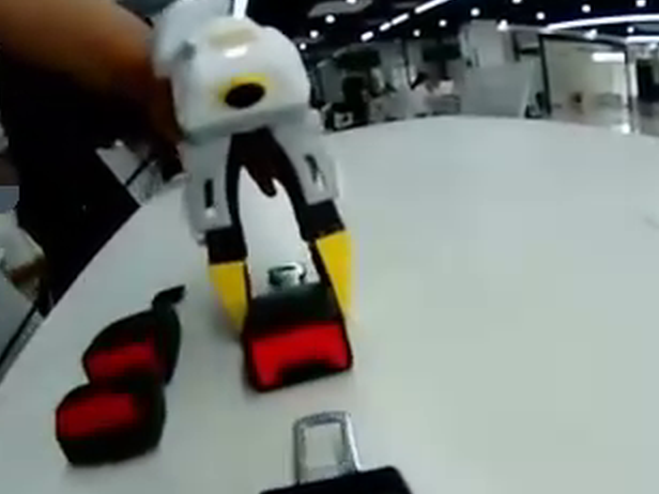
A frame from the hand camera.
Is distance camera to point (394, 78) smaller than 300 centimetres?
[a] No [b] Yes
[a]
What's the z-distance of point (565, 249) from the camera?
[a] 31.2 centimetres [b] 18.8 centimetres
[a]
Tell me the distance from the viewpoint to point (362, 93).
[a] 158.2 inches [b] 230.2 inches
[b]
